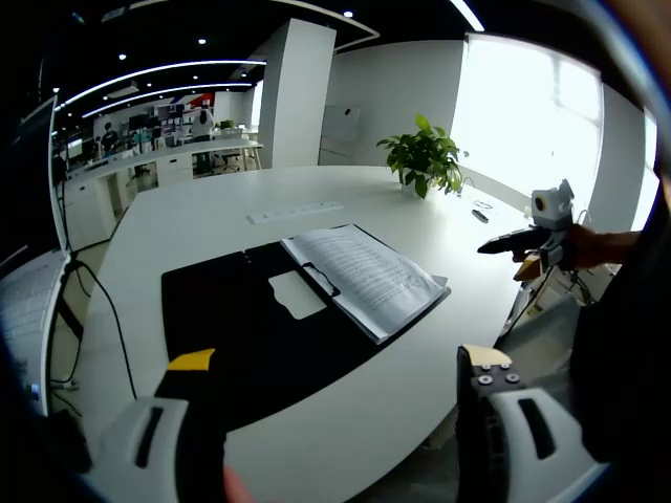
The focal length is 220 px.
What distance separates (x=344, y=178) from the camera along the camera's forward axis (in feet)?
3.44

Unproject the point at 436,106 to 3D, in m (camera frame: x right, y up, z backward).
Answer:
(1.200, 1.775, -2.080)

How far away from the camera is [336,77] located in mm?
2984

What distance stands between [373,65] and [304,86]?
1.19 m

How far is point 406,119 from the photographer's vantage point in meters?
2.43

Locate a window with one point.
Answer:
[524, 116]

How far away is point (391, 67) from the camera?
2.26 metres

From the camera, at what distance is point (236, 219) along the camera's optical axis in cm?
55.3

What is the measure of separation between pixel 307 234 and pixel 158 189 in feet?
2.69

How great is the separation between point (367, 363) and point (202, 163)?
4.64 metres

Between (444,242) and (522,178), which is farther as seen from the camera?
(522,178)

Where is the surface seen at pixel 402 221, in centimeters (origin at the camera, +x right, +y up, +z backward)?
(20.0, 9.4, -67.1)

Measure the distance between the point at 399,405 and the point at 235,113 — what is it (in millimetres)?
8145

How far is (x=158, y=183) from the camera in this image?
1.62 meters

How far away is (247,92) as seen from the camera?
538.3 centimetres

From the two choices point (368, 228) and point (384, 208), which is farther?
point (384, 208)

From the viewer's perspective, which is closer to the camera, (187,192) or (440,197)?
(187,192)

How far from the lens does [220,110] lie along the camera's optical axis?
5347 millimetres
